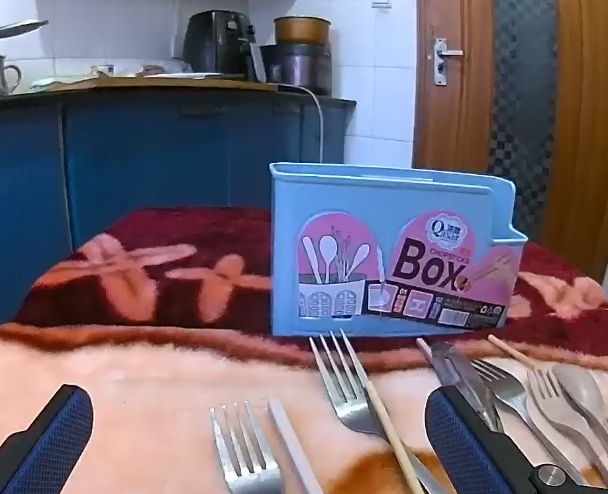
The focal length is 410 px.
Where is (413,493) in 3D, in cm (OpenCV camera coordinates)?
(4.9, 10.2, 14.5)

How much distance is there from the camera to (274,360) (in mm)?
235

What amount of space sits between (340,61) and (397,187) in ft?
5.059

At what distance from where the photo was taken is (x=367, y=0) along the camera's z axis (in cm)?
145.0

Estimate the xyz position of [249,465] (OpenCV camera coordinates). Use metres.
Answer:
(-0.022, 0.094, 0.158)

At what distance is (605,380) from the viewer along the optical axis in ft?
0.708

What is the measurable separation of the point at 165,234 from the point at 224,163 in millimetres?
607

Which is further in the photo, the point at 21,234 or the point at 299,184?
the point at 21,234

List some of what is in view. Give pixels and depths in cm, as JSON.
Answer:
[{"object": "plush blanket", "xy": [138, 387], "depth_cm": 19.8}]

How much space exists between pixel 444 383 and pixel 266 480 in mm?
117

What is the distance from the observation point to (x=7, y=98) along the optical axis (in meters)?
0.472

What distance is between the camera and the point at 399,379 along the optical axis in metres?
0.222

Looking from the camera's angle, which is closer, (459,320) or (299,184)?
(299,184)

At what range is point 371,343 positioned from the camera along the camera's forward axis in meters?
0.261

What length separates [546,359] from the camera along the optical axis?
244 mm

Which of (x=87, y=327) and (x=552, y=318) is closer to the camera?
(x=87, y=327)

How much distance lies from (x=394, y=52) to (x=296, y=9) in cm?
48.9

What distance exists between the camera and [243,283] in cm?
33.7
